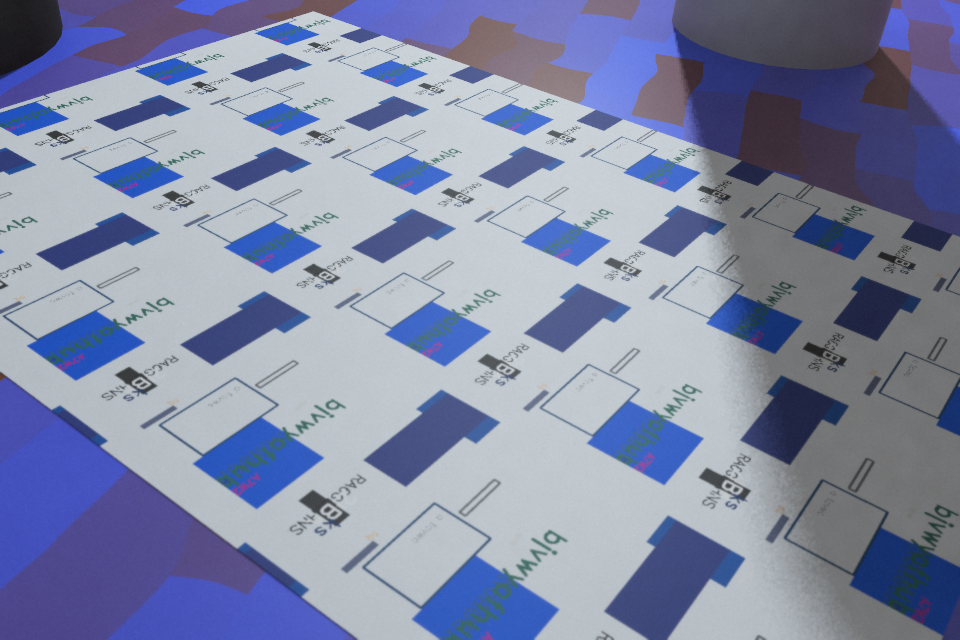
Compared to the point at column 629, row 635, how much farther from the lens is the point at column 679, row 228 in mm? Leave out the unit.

110

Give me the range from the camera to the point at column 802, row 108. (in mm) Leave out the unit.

345

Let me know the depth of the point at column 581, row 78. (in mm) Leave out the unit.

354

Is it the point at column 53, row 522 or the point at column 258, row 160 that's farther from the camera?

point at column 258, row 160

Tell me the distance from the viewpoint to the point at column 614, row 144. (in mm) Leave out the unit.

310

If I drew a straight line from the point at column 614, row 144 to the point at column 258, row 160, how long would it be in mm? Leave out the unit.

114

